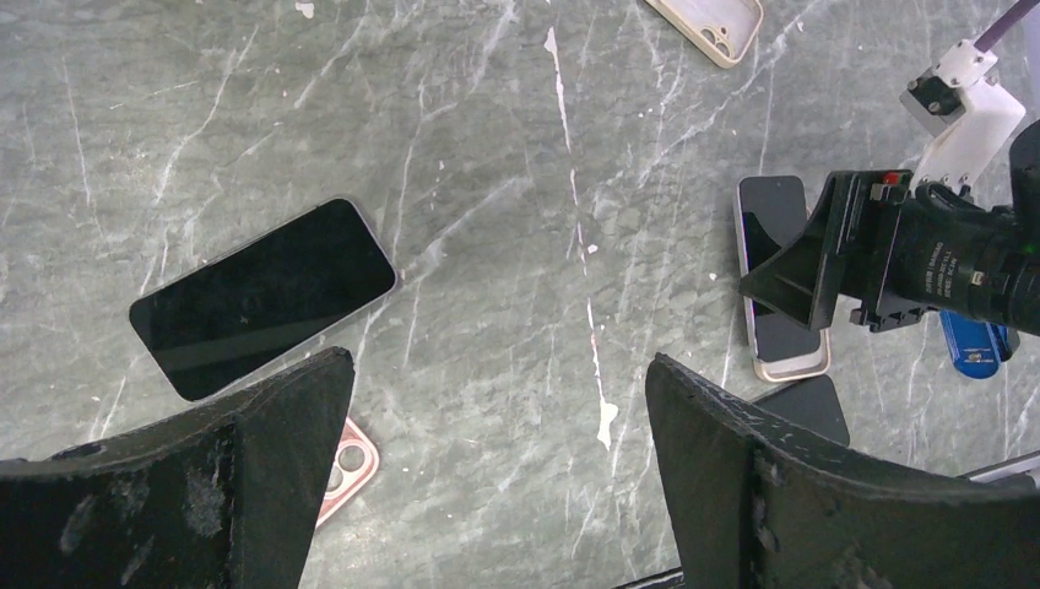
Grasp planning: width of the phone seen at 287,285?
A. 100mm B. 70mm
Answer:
B
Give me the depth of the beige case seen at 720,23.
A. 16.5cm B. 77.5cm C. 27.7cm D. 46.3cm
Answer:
D
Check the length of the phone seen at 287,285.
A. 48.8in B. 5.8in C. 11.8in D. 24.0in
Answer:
B
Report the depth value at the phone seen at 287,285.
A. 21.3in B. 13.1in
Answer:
B
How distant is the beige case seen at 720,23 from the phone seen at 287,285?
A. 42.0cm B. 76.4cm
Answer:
A
